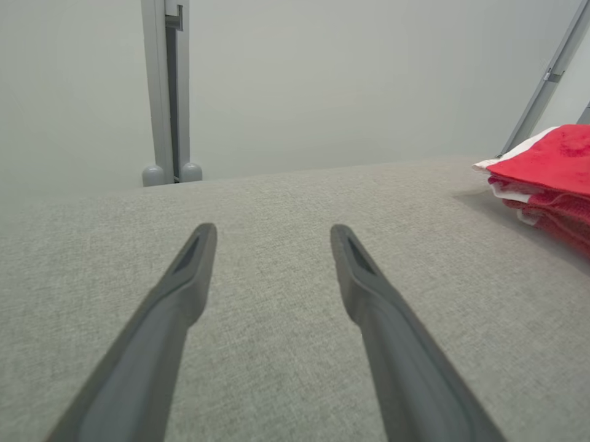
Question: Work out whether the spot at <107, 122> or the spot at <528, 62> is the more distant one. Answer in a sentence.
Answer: The spot at <528, 62> is further away.

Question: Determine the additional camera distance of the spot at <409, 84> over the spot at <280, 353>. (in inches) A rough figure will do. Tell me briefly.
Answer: Roughly 22in.

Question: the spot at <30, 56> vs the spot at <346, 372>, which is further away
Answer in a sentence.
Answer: The spot at <30, 56> is deeper.

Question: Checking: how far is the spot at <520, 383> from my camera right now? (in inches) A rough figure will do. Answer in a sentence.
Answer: It's 6in away.

